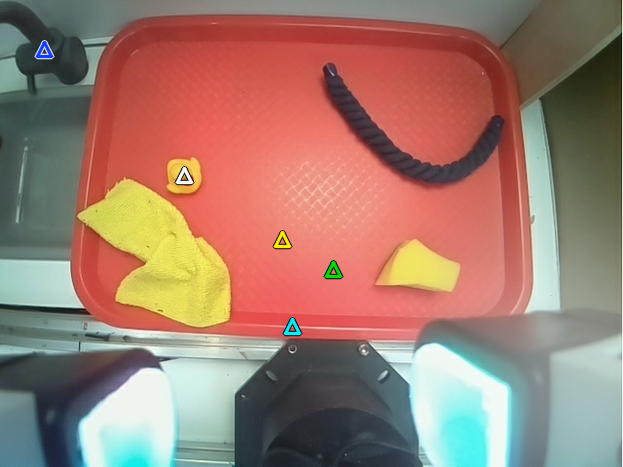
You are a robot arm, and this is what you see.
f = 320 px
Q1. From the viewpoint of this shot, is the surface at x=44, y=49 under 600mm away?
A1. yep

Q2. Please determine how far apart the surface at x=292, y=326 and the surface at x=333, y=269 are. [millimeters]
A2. I'd say 62mm.

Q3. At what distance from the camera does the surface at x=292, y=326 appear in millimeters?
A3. 273mm, roughly.

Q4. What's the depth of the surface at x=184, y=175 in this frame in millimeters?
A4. Close to 279mm.

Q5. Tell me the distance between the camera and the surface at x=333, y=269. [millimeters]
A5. About 288mm.

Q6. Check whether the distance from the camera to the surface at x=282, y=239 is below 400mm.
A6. yep

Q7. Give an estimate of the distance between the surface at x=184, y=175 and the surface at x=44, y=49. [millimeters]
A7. Estimated: 190mm.

